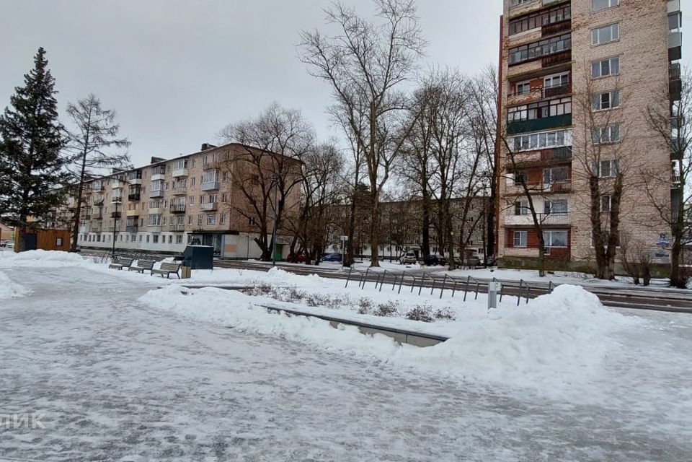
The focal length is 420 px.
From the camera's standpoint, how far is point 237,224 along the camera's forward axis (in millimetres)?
58562

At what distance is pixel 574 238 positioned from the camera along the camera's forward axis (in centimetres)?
3266

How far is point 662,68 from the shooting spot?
30.5 m

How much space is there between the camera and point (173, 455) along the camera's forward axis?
3.32 meters

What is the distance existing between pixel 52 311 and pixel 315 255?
38133 mm

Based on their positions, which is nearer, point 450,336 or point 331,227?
point 450,336

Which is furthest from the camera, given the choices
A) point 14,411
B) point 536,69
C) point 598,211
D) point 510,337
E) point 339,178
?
point 339,178

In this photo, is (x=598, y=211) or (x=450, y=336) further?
(x=598, y=211)

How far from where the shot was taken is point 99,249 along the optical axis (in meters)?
72.4

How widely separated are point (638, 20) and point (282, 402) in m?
39.6

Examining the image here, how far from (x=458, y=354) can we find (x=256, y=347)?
3.35m

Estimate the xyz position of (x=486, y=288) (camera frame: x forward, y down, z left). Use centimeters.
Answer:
(1584, 214, -527)

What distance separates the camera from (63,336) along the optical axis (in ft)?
24.0

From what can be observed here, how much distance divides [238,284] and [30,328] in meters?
9.51

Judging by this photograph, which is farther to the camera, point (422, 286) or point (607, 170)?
point (607, 170)

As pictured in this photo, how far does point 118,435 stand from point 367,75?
33834mm

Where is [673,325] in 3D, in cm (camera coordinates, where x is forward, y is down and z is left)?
(1059, 235, -819)

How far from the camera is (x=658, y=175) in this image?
27562mm

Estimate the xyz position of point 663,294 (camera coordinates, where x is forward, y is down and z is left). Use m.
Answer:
(19.45, 2.90, -14.58)

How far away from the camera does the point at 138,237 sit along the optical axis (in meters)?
73.6

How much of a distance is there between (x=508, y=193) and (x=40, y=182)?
117 feet

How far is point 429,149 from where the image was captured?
37531mm

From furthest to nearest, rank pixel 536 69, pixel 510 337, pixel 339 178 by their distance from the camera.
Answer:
pixel 339 178 > pixel 536 69 > pixel 510 337
